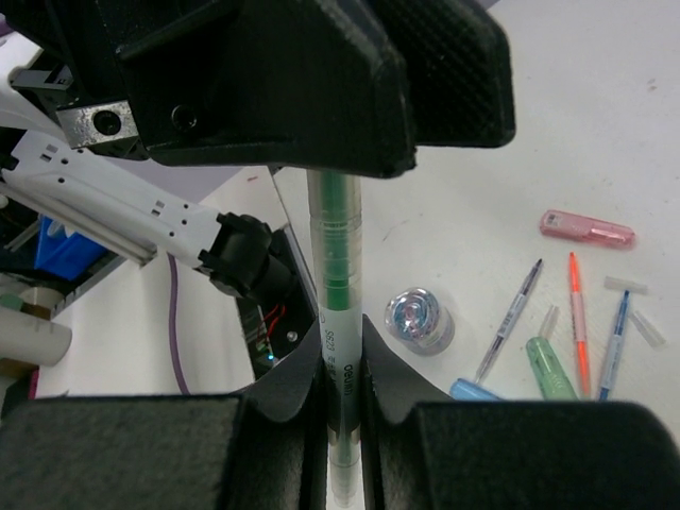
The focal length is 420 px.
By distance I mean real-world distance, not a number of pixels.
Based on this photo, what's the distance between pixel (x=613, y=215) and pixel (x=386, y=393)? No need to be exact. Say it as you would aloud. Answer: seventeen inches
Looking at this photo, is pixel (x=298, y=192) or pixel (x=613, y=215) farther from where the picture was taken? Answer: pixel (x=298, y=192)
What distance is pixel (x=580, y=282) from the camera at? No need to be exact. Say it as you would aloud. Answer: sixteen inches
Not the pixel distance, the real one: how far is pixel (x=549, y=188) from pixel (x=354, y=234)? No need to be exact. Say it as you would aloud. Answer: eighteen inches
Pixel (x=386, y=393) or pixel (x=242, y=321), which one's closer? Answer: pixel (x=386, y=393)
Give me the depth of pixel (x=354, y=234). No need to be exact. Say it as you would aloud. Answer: three inches
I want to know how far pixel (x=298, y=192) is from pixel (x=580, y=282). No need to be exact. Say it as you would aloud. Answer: seventeen inches
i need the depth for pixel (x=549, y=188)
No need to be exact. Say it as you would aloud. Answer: eighteen inches
